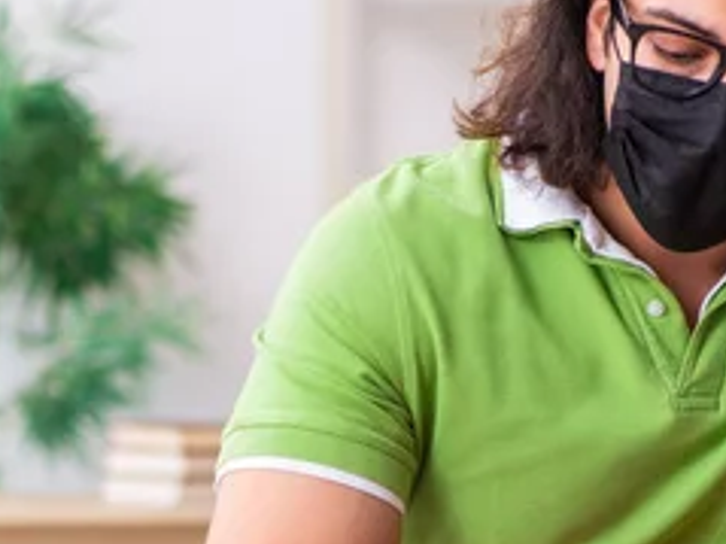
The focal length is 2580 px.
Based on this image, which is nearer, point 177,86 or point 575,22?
point 575,22

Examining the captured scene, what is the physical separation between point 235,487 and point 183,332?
3321mm

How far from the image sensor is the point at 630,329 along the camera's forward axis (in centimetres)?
192

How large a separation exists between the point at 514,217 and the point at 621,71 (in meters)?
0.14

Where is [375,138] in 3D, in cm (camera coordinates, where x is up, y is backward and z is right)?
(28, -548, 3)

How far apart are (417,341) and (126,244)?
10.7ft

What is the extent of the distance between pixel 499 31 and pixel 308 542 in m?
0.57

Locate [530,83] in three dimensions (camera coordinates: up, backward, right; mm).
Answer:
(147, -2023, 131)

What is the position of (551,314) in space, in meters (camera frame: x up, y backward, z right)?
(-0.03, -1.92, 0.14)

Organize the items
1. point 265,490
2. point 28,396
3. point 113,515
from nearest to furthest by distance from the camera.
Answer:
point 265,490 → point 113,515 → point 28,396

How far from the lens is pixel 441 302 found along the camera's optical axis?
191 cm

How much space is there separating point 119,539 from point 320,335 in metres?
1.58

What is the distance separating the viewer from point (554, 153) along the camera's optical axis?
1.97m

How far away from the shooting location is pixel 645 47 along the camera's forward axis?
1.87 m

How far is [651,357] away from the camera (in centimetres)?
191

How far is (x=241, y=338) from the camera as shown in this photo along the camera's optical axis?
547cm

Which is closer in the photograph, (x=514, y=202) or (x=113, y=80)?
(x=514, y=202)

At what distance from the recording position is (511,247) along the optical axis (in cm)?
195

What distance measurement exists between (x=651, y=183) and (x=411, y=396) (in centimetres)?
23

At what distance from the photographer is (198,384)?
17.9 feet

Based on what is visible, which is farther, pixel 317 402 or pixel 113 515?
pixel 113 515

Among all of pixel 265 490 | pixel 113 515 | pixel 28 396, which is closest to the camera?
pixel 265 490

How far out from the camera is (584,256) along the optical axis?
1942 millimetres
